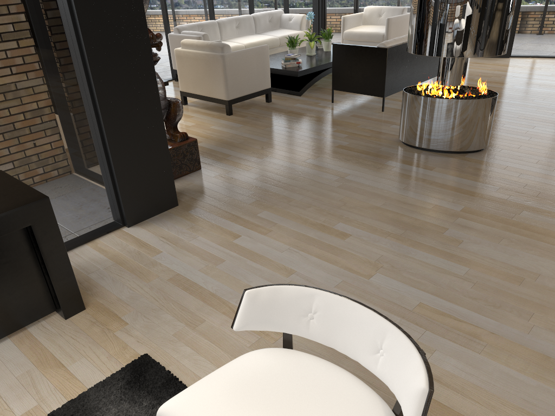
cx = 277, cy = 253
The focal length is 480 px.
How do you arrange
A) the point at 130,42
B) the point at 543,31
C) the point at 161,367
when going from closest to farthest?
the point at 161,367, the point at 130,42, the point at 543,31

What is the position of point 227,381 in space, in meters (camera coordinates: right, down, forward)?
(-0.18, 0.46, 1.72)

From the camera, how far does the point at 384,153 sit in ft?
15.8

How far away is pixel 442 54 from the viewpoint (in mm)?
4289

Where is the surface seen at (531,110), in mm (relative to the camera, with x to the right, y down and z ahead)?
(3083, -1745, 5810)

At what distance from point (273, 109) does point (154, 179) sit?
3073 millimetres

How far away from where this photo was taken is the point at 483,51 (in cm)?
418

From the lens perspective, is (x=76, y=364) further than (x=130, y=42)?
No

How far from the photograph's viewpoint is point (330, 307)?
1.75 meters

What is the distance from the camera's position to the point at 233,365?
1807mm

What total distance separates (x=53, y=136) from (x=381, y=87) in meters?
4.10

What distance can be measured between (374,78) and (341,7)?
17.4 ft

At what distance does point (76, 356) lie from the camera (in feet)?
8.25

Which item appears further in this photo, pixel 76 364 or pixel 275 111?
pixel 275 111

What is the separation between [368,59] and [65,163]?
159 inches

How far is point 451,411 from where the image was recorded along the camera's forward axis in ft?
6.92

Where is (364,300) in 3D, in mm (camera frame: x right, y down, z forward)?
(509, 276, 2802)

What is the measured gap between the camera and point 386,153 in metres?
4.80

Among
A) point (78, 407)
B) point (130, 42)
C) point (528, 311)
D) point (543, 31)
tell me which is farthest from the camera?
point (543, 31)

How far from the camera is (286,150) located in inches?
197

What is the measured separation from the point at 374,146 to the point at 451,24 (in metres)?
1.31

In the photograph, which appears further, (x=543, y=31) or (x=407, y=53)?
(x=543, y=31)

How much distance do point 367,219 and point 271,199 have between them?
0.85 meters
